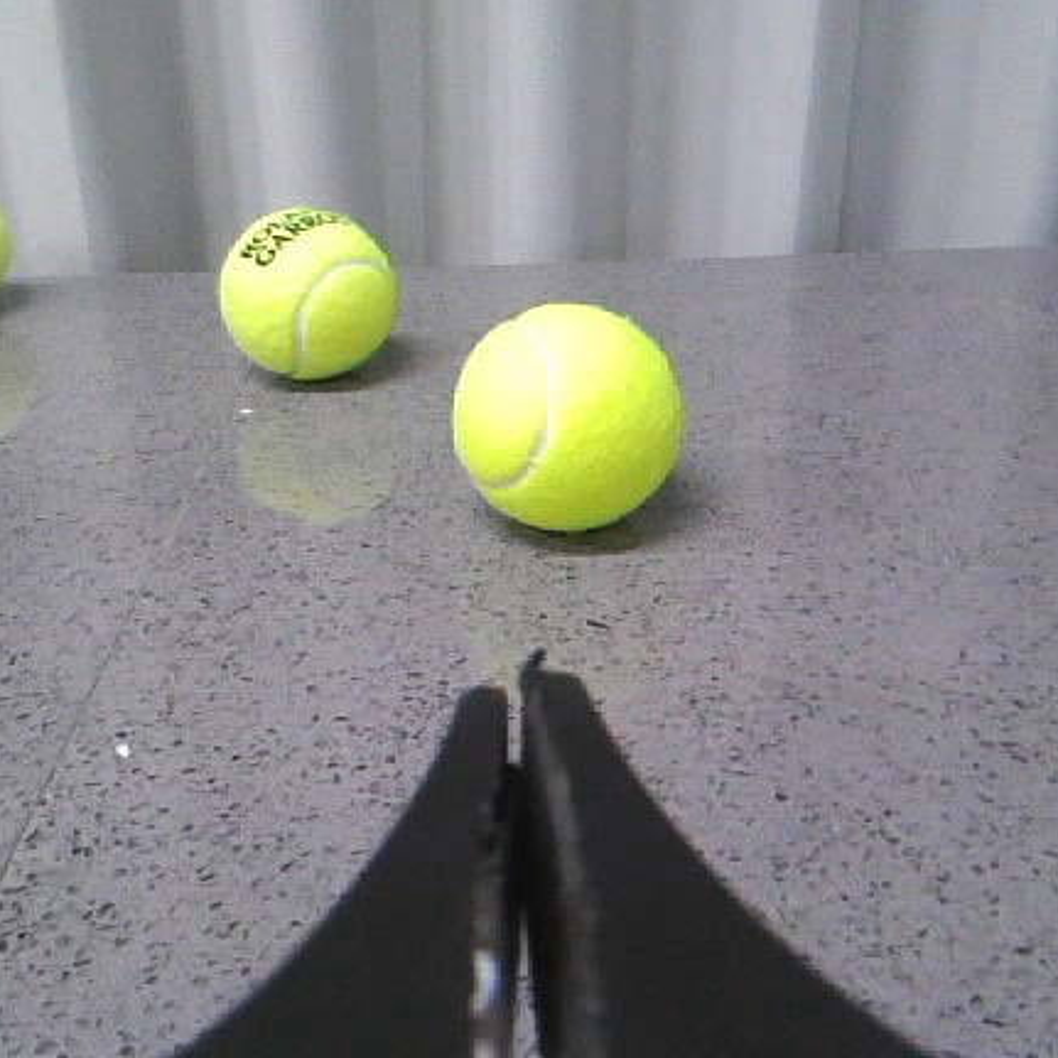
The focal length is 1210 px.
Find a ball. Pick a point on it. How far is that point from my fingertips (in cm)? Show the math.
Where the fingertips would meet: at (531, 772), depth: about 11.7 cm
Ball: at (570, 418), depth: about 32.5 cm
Ahead = object depth - fingertip depth = 32.5 - 11.7 = 20.8 cm
Right of the fingertips: about 1.6 cm
Down from the fingertips: about -3.8 cm
Total distance = sqrt(ahead^2 + right^2 + down^2) = sqrt(20.8^2 + 1.6^2 + (-3.8)^2) = 21.2 cm
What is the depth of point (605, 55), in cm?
61.6
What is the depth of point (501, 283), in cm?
61.0
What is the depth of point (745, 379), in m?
0.471
